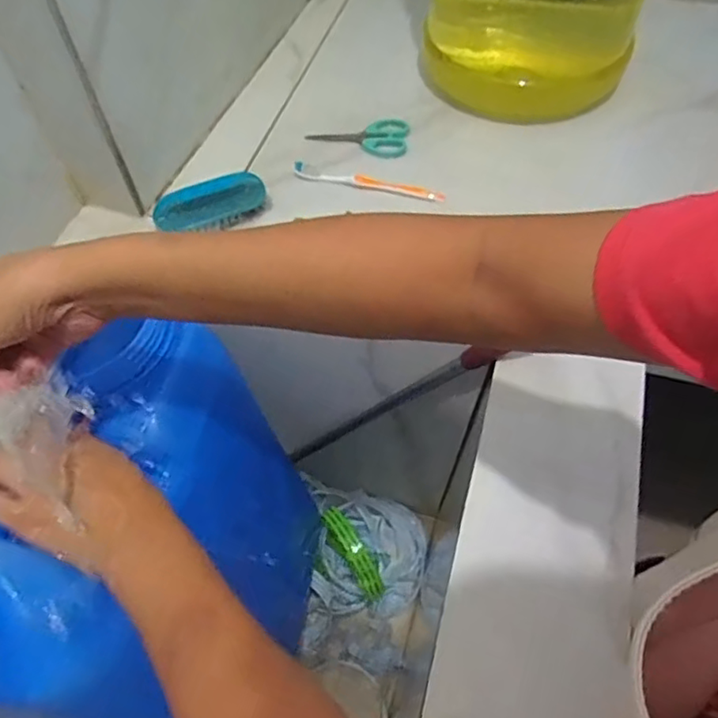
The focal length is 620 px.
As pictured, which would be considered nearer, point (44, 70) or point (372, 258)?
point (372, 258)

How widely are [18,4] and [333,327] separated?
0.404 meters

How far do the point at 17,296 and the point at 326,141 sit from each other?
523 mm

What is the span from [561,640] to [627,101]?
65.5 centimetres

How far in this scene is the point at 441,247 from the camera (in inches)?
12.81

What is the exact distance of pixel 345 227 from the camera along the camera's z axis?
33.4 centimetres

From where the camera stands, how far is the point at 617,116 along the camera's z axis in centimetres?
78.1

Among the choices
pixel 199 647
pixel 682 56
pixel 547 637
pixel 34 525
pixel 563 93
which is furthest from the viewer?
pixel 682 56

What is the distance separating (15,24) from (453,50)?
1.773ft

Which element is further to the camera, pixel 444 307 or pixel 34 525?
pixel 34 525

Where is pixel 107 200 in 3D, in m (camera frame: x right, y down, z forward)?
(-0.281, -0.177, 0.681)

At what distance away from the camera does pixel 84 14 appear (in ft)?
1.798

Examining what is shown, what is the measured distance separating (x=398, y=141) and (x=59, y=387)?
1.658 ft

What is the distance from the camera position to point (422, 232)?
1.080 ft

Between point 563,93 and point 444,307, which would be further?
point 563,93

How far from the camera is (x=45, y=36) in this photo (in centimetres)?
51.7

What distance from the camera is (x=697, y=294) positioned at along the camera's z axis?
0.239 metres

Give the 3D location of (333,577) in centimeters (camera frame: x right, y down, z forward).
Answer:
(-3.5, 29.7, 84.0)

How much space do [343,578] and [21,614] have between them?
0.522 metres

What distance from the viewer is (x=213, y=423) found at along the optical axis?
0.544 meters

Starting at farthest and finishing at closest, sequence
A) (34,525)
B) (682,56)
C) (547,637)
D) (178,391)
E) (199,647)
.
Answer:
(682,56) → (178,391) → (547,637) → (34,525) → (199,647)

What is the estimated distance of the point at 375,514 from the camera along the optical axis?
2.902 ft

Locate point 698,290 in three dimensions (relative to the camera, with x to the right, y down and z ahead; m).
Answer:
(0.131, -0.026, 0.238)
